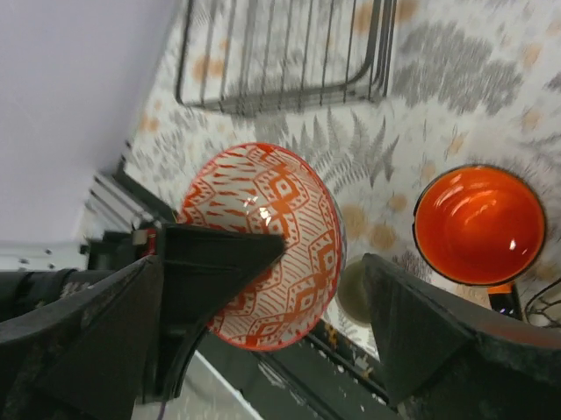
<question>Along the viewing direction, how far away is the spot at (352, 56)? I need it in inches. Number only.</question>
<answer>17.8</answer>
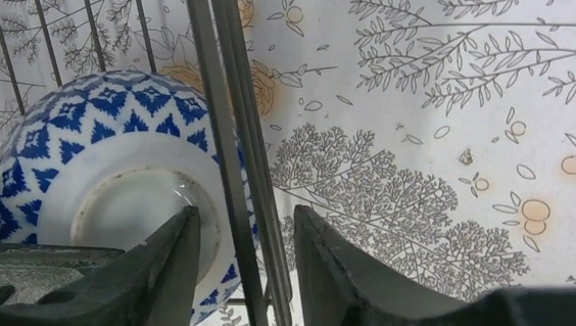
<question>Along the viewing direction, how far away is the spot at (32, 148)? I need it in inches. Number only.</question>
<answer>5.8</answer>
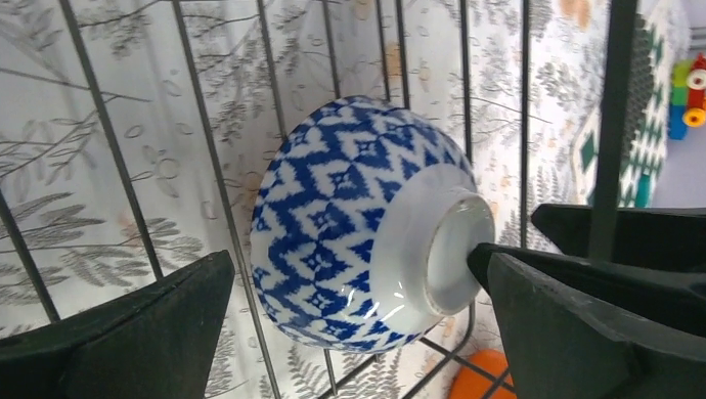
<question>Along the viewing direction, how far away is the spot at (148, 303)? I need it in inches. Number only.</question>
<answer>3.8</answer>
